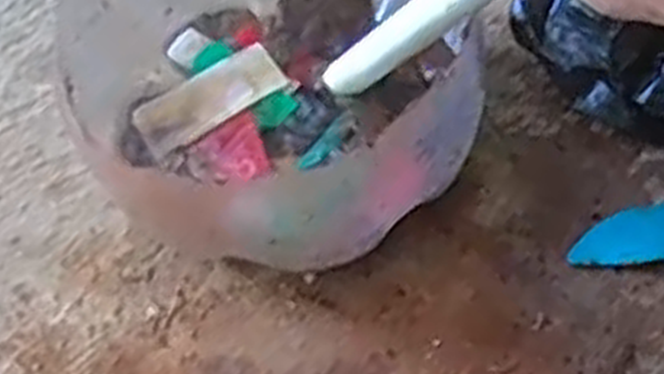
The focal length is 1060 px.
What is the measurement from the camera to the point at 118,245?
683mm

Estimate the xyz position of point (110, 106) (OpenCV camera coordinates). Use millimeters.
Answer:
(-141, -52, 709)

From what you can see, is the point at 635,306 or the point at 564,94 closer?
the point at 635,306

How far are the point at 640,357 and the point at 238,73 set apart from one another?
312mm

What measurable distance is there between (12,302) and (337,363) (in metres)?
0.21

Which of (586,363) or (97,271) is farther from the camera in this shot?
(97,271)

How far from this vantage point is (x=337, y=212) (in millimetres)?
560

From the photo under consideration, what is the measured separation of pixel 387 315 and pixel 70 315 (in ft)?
0.63

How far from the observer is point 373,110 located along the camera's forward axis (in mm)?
689

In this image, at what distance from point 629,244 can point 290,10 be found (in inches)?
10.89

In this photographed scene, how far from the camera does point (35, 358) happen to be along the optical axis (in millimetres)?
647

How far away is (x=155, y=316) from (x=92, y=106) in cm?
14.1

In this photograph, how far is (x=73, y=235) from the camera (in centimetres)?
69.4

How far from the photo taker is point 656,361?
59.1 centimetres

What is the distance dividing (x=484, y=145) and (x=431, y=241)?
0.08 m

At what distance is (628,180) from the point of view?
65.9 cm

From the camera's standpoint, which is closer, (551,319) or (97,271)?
(551,319)

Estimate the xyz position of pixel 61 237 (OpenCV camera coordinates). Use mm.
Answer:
(-169, 32, 696)

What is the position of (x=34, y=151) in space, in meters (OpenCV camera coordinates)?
(-0.195, -0.023, 0.732)

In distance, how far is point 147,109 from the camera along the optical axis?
70.9 centimetres

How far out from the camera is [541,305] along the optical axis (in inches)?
24.41
